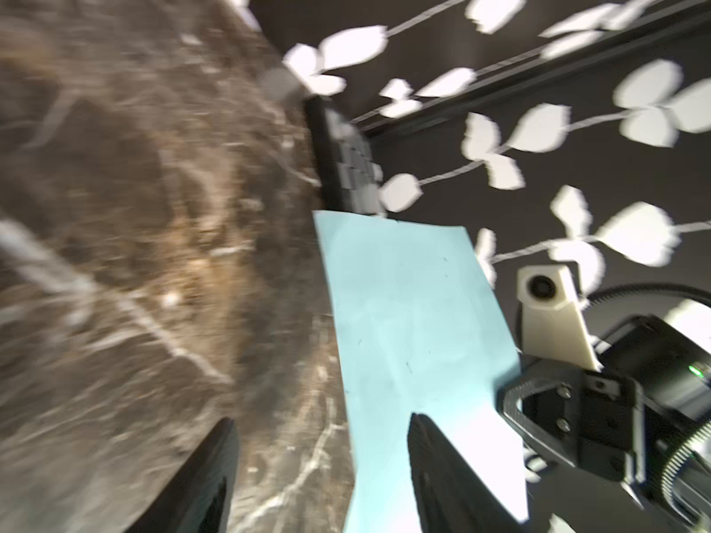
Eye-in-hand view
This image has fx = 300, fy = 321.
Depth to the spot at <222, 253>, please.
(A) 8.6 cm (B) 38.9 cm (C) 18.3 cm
C
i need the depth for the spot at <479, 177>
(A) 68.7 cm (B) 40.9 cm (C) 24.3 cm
A
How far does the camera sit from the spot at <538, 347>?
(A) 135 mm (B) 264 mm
B
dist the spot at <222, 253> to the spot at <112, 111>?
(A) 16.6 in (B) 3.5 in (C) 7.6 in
B
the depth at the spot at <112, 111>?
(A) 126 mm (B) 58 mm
A
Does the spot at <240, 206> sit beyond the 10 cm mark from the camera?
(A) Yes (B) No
A
